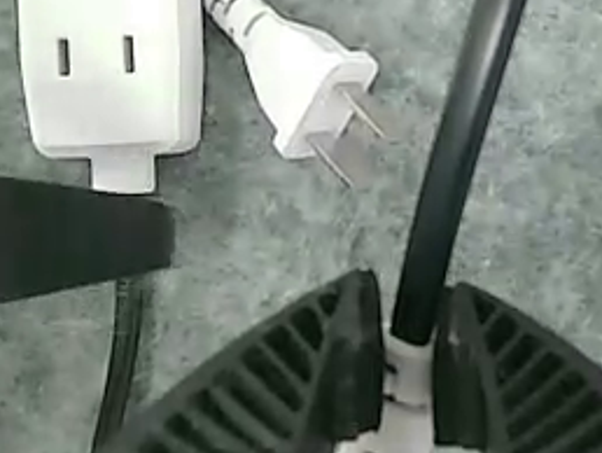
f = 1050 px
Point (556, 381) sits 0.110 meters from the camera.
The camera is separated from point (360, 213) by 0.210 meters.
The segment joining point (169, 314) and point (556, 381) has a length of 0.116 meters.
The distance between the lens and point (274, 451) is 0.103 meters.
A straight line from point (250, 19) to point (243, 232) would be 0.042 meters long.
